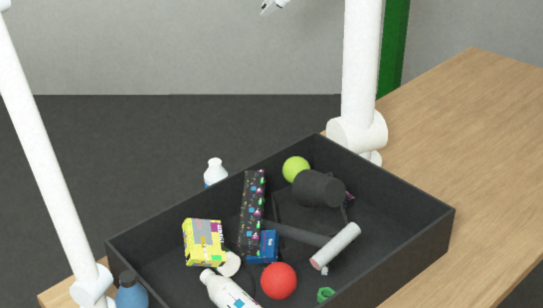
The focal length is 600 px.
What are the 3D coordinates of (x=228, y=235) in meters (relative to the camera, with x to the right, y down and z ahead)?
(-0.099, 0.186, 1.387)

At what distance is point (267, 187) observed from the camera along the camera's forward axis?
1.484m

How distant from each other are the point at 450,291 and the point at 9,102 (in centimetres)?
91.2

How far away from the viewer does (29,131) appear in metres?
0.934

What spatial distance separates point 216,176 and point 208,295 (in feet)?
0.948

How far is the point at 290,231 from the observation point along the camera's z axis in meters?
1.251

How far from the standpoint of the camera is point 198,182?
2.954 m

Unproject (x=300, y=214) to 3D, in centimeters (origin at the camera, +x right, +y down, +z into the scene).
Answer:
(6.6, 13.9, 141.2)

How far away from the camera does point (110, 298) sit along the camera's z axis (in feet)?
3.912

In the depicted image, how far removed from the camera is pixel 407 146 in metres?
1.684

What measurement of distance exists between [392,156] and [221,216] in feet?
1.682

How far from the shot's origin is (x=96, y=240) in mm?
2618

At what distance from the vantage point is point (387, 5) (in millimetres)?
2573

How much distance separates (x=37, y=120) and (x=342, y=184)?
670 mm

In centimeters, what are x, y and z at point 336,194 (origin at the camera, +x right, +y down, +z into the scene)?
(13.9, 8.7, 132.7)

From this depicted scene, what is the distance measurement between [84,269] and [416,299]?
0.649 metres

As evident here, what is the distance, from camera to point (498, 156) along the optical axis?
164.0cm
